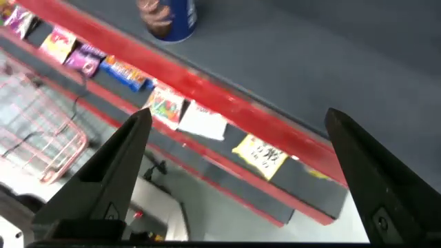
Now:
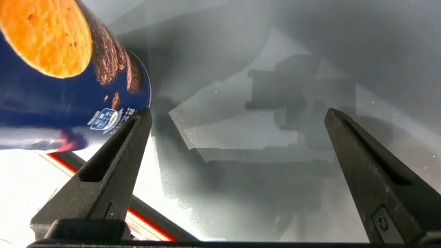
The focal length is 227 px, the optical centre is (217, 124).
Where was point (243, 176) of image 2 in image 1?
[238, 44]
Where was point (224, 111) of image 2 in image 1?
[226, 20]
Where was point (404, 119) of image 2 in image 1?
[316, 20]
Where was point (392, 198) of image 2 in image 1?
on the gripper
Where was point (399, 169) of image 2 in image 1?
on the gripper
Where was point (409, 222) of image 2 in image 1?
on the gripper
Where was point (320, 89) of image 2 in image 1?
[272, 10]
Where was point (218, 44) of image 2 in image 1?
out of view
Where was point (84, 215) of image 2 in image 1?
on the gripper
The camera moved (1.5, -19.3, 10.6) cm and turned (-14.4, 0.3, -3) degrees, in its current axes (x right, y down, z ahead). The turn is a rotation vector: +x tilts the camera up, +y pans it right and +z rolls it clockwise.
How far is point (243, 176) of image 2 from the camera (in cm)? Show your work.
Match in image 1: (238, 44)
Lens distortion: small
Without the rotation = (238, 44) rotated by (14.4, -0.3, 3) degrees = (246, -27)
Disparity in y = -27 − 176 = -203 px
Pixels from centre = -27 − 124 = -151 px
Depth = (focal length × move down − pixels from centre × move ahead) ÷ disparity = (227 × (-19.3) − (-151) × 10.6) ÷ (-203) = (-4381.1 − (-1600.6)) ÷ (-203) = -2780.5 ÷ (-203) = 13.7 cm
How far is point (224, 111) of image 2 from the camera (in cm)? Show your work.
Match in image 1: (226, 20)
Lens distortion: small
Without the rotation = (226, 20) rotated by (14.4, -0.3, 3) degrees = (234, -59)
Disparity in y = -59 − 111 = -170 px
Pixels from centre = -59 − 124 = -183 px
Depth = (focal length × move down − pixels from centre × move ahead) ÷ disparity = (227 × (-19.3) − (-183) × 10.6) ÷ (-170) = (-4381.1 − (-1939.8)) ÷ (-170) = -2441.3 ÷ (-170) = 14.4 cm
